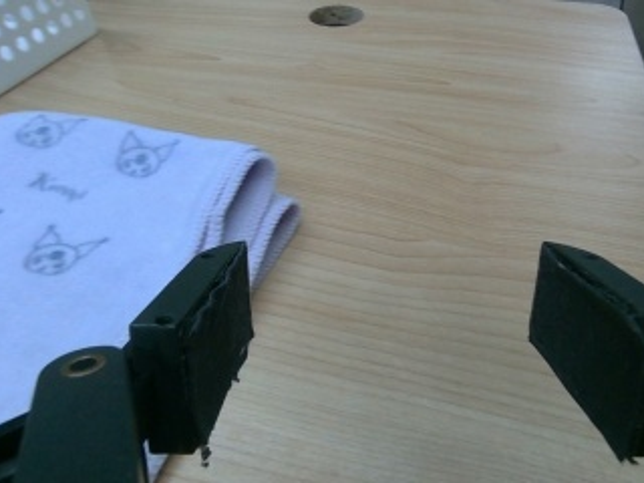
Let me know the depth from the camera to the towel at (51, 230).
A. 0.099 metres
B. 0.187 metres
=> B. 0.187 metres
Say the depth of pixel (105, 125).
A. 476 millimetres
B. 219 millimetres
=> B. 219 millimetres
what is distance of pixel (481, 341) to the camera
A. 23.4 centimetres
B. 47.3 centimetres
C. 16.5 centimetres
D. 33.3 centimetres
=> C. 16.5 centimetres
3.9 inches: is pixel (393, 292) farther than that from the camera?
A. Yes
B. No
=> A. Yes
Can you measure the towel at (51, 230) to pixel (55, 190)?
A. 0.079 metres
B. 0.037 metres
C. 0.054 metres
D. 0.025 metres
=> D. 0.025 metres
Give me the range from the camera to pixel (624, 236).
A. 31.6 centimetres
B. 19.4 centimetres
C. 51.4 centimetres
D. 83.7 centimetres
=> B. 19.4 centimetres
